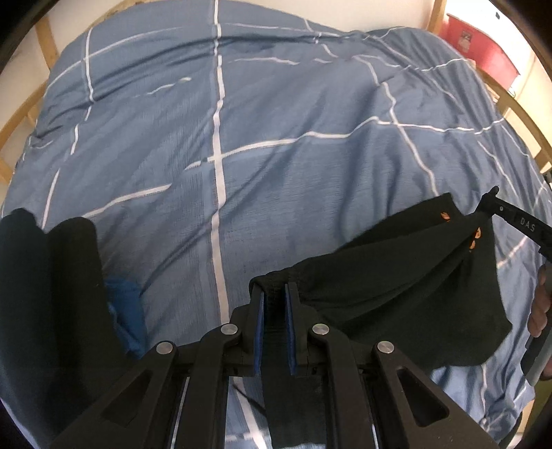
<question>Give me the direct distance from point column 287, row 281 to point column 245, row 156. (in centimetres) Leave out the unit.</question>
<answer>15.5</answer>
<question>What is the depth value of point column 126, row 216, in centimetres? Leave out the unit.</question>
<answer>19.7</answer>
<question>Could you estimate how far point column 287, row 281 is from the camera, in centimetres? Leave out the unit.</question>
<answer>11.6</answer>
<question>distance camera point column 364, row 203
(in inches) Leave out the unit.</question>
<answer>8.7</answer>
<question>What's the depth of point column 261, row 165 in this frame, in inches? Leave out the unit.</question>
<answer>8.8</answer>
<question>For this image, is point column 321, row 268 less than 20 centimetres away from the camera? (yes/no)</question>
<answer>Yes</answer>
